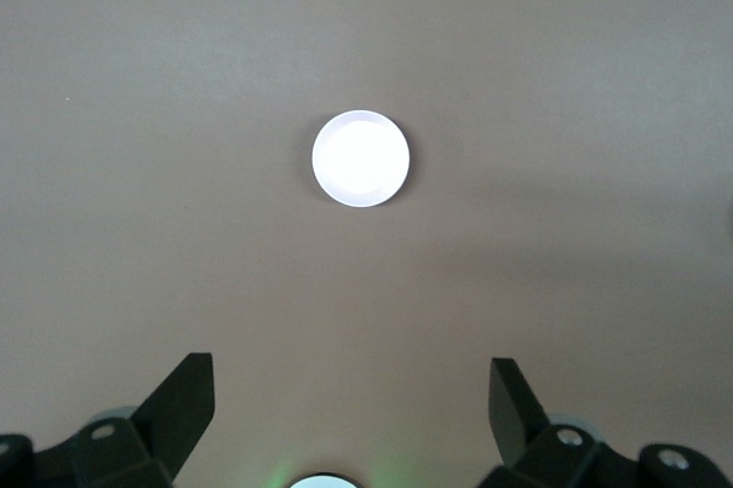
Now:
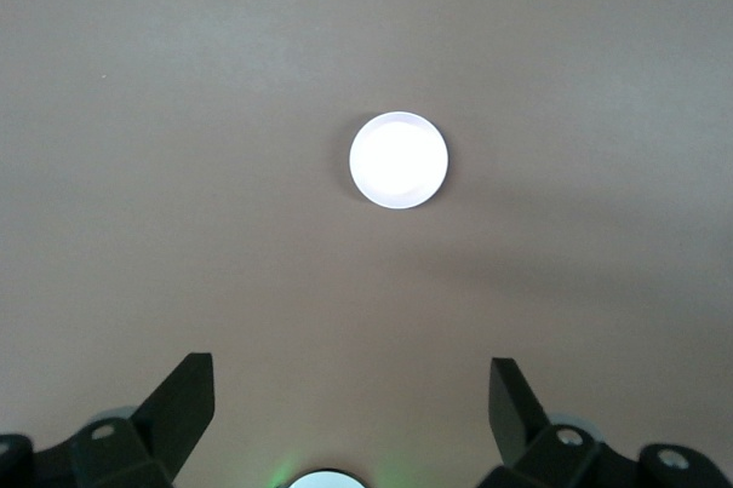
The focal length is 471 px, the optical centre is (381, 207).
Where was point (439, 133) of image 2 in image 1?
[399, 129]
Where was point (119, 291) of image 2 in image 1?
[100, 308]
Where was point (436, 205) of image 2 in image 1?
[403, 200]
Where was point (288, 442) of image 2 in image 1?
[278, 447]
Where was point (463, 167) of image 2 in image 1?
[427, 161]
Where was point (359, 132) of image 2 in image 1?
[319, 133]
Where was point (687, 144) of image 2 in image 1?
[651, 121]
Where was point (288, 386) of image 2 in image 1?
[274, 392]
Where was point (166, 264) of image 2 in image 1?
[144, 278]
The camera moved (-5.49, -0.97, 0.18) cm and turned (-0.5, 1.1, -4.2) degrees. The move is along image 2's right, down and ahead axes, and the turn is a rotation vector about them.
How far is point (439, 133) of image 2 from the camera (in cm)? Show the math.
Match in image 1: (399, 129)
Lens distortion: small
With the camera's turn undone = (399, 129) rotated by (0.5, -1.1, 4.2) degrees = (396, 126)
Disparity in x = 396 − 439 = -43 px
Pixels from centre = 396 − 381 = 15 px
Depth = (focal length × move right − pixels from centre × move ahead) / disparity = (471 × (-5.49) − 15 × 0.18) / (-43) = (-2585.79 − 2.7) / (-43) = -2588.49 / (-43) = 60.2 cm
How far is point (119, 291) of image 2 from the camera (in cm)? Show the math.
Match in image 1: (100, 308)
Lens distortion: small
With the camera's turn undone = (100, 308) rotated by (0.5, -1.1, 4.2) degrees = (81, 284)
Disparity in x = 81 − 119 = -38 px
Pixels from centre = 81 − 381 = -300 px
Depth = (focal length × move right − pixels from centre × move ahead) / disparity = (471 × (-5.49) − (-300) × 0.18) / (-38) = (-2585.79 − (-54)) / (-38) = -2531.79 / (-38) = 66.6 cm
